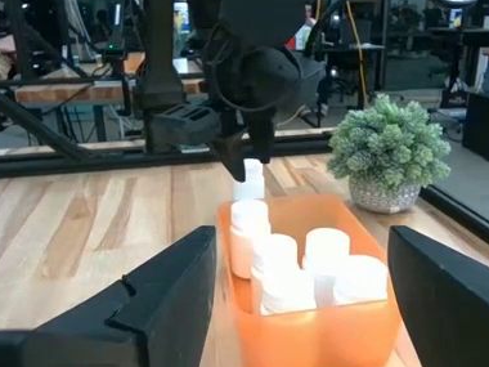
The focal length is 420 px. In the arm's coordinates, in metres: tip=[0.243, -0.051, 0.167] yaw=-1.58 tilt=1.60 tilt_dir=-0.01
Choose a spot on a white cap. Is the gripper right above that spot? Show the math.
White cap: at (287, 282)
Spot straight below the gripper: below the image
Gap right in the image ≈ -0.003 m
Gap up in the image ≈ 0.166 m
Image right, in the arm's axes = (cos(yaw), sin(yaw)) = (cos(-1.58), sin(-1.58)) = (-0.009, -1.000)
Image up, in the arm's axes = (-sin(yaw), cos(yaw)) = (1.000, -0.009)
Move = gap right × image right + gap up × image up = -0.003 × (-0.009, -1.000) + 0.166 × (1.000, -0.009) = (0.166, 0.002) m
Target = tip + move = (0.243, -0.051) + (0.166, 0.002) = (0.409, -0.049) m
Length of the move = √(0.166² + 0.002²) = 0.166 m
Lined up (within 0.02 m)? 0.166 ≥ 0.02, so no
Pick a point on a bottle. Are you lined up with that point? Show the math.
Bottle: at (250, 210)
Spot straight below the gripper: below the image
Gap right in the image ≈ -0.034 m
Gap up in the image ≈ 0.275 m
Image right, in the arm's axes = (cos(yaw), sin(yaw)) = (cos(-1.58), sin(-1.58)) = (-0.009, -1.000)
Image up, in the arm's axes = (-sin(yaw), cos(yaw)) = (1.000, -0.009)
Move = gap right × image right + gap up × image up = -0.034 × (-0.009, -1.000) + 0.275 × (1.000, -0.009) = (0.275, 0.032) m
Target = tip + move = (0.243, -0.051) + (0.275, 0.032) = (0.518, -0.019) m
Length of the move = √(0.275² + 0.032²) = 0.277 m
Lined up (within 0.02 m)? 0.277 ≥ 0.02, so no
